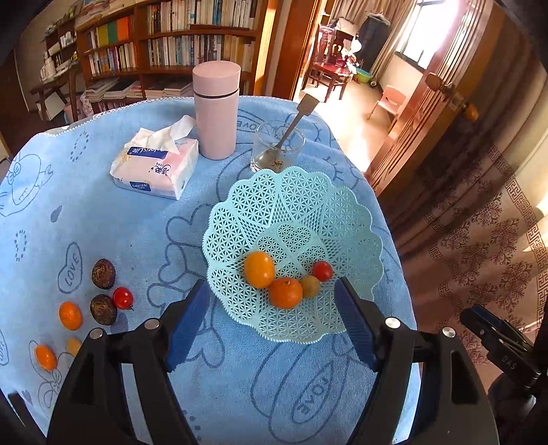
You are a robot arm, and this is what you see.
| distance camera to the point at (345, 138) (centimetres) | 179.4 |
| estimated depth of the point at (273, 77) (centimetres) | 104.4 |
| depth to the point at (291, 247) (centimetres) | 28.1 |
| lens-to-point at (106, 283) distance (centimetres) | 20.3 |
